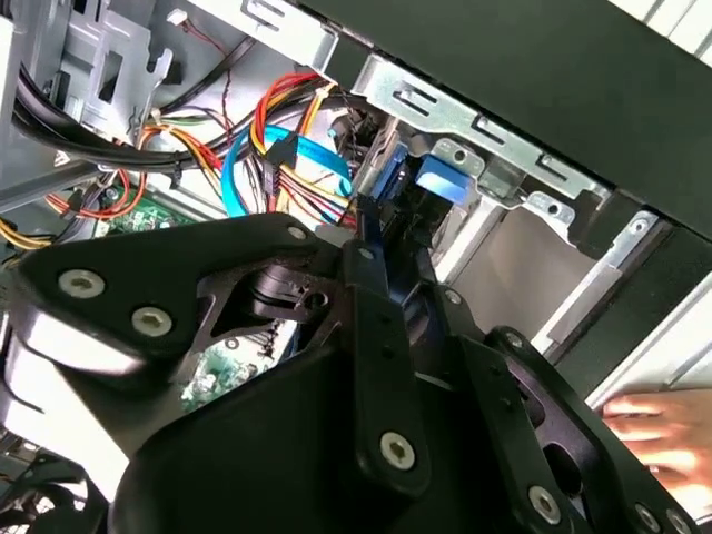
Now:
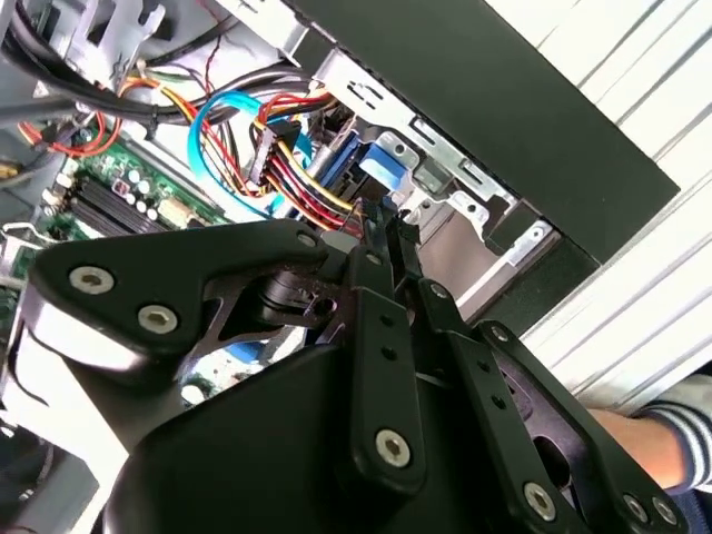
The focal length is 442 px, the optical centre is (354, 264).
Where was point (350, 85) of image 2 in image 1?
[396, 93]
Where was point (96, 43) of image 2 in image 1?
[108, 100]
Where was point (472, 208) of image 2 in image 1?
[553, 209]
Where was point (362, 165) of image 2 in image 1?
[419, 181]
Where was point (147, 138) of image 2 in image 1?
[172, 187]
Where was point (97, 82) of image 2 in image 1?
[115, 139]
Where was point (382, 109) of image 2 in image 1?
[436, 114]
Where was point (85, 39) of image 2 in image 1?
[97, 98]
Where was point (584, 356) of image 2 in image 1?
[673, 343]
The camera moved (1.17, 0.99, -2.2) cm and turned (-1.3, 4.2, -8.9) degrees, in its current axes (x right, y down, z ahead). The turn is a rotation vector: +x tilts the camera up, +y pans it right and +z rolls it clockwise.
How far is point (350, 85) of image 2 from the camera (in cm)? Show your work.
Match in image 1: (396, 93)
Lens distortion: small
Without the rotation = (396, 93) rotated by (1.3, -4.2, 8.9) degrees = (391, 89)
Parallax in x = 391 - 350 = 41 px
Pixels from centre = 391 - 354 = 37 px
Depth = (focal length · move right - pixels from centre · move ahead) / parallax = (442 · 1.17 - 37 · (-2.2)) / 41 = (517.14 - (-81.4)) / 41 = 598.54 / 41 = 14.6 cm
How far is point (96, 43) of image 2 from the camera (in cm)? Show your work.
Match in image 1: (108, 100)
Lens distortion: small
Without the rotation = (108, 100) rotated by (1.3, -4.2, 8.9) degrees = (92, 40)
Parallax in x = 92 - 96 = -4 px, too small to triangulate
Depth by eye ≈ 25.1 cm
